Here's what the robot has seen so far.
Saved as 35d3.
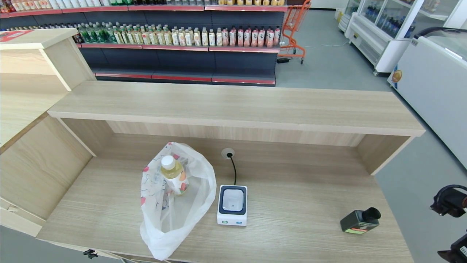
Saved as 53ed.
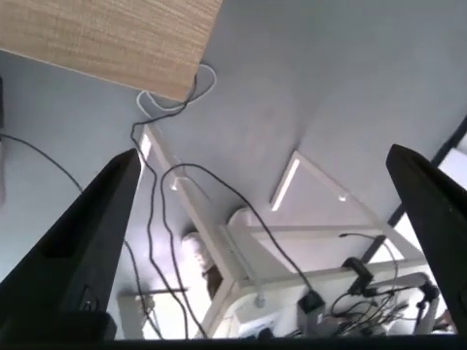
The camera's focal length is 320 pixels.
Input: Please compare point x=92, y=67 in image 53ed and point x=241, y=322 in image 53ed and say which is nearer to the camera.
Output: point x=92, y=67 in image 53ed
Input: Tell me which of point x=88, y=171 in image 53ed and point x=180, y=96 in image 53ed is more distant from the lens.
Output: point x=88, y=171 in image 53ed
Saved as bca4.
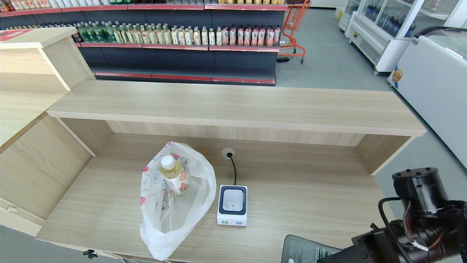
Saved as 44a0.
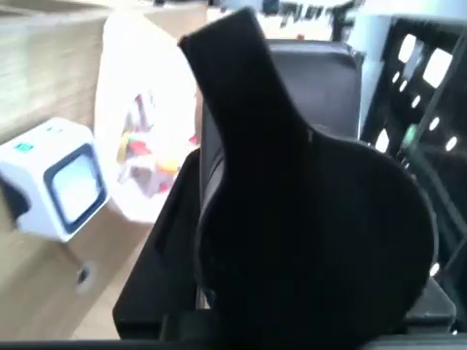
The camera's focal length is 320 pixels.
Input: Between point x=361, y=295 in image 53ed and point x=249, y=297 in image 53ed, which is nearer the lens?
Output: point x=249, y=297 in image 53ed
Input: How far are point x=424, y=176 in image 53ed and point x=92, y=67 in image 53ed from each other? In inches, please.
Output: 10.6
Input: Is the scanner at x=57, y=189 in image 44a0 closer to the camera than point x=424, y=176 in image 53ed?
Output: No
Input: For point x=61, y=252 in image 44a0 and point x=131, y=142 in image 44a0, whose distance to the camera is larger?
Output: point x=131, y=142 in image 44a0
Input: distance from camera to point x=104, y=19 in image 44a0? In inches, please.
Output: 16.5
